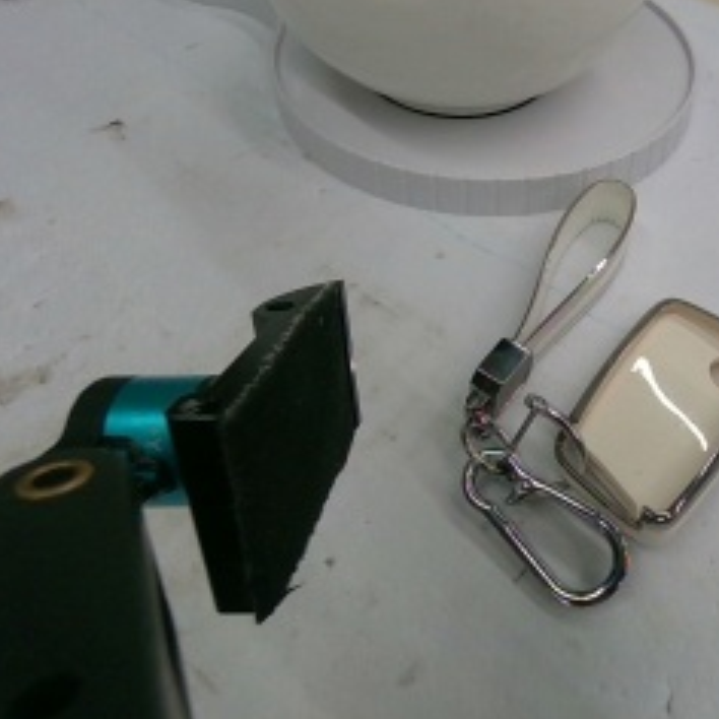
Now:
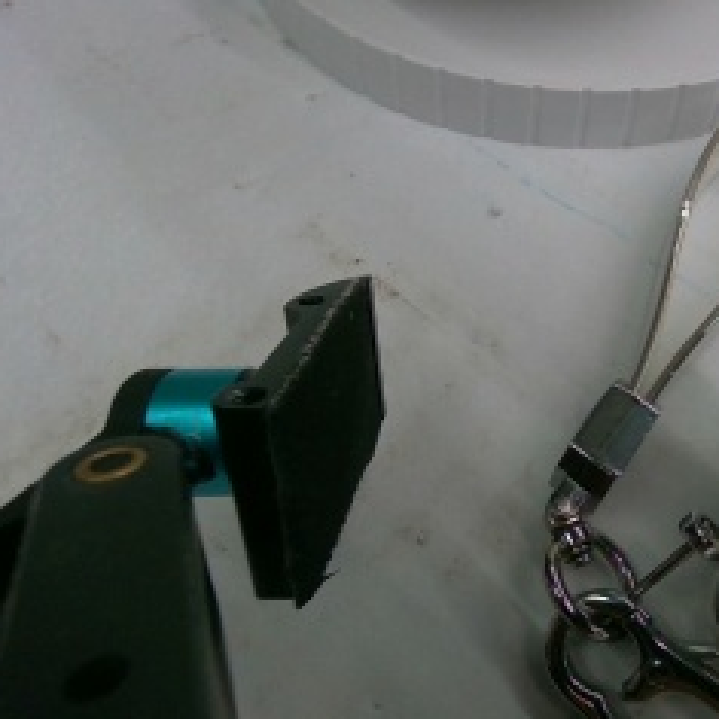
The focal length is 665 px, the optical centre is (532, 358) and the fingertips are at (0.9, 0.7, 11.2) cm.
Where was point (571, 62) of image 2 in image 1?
[487, 162]
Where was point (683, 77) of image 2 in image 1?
[557, 170]
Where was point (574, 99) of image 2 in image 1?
[489, 185]
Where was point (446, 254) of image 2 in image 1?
[409, 281]
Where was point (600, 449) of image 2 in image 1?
[494, 370]
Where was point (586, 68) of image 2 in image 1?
[497, 166]
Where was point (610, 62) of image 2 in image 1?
[512, 162]
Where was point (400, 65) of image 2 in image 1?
[380, 168]
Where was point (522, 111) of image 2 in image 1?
[457, 194]
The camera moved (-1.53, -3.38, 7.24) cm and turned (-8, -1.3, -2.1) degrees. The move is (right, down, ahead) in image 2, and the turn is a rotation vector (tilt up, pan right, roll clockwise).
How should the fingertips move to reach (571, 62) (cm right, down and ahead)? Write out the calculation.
In image 1: (487, 162)
Lens distortion: small
Without the rotation = (487, 162) rotated by (8, 1.3, 2.1) degrees = (510, 55)
Parallax in x = 510 − 571 = -61 px
Pixels from centre = 510 − 532 = -22 px
Depth = (focal length × move right − pixels from centre × move ahead) / parallax = (665 × (-1.53) − (-22) × 7.24) / (-61) = (-1017.45 − (-159.28)) / (-61) = -858.17 / (-61) = 14.1 cm
Right of the camera = (x − centre x) × depth / focal length = (571 − 532) × 14.1 / 665 = 0.8 cm
Down from the camera = (y − centre y) × depth / focal length = (62 − 358) × 14.1 / 665 = -6.3 cm
From the fingertips = (right, down, depth) − fingertips = (0.8, -6.3, 14.1) − (0.9, 0.7, 11.2) = (-0.1, -7.0, 2.9) cm
Between the fingers? no
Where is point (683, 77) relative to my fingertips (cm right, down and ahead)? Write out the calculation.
In image 1: (557, 170)
Lens distortion: small
Without the rotation = (557, 170) rotated by (8, 1.3, 2.1) degrees = (583, 66)
Parallax in x = 583 − 683 = -100 px
Pixels from centre = 583 − 532 = 51 px
Depth = (focal length × move right − pixels from centre × move ahead) / parallax = (665 × (-1.53) − 51 × 7.24) / (-100) = (-1017.45 − 369.24) / (-100) = -1386.69 / (-100) = 13.9 cm
Right of the camera = (x − centre x) × depth / focal length = (683 − 532) × 13.9 / 665 = 3.2 cm
Down from the camera = (y − centre y) × depth / focal length = (77 − 358) × 13.9 / 665 = -5.9 cm
From the fingertips = (right, down, depth) − fingertips = (3.2, -5.9, 13.9) − (0.9, 0.7, 11.2) = (2.3, -6.6, 2.7) cm
Between the fingers? no
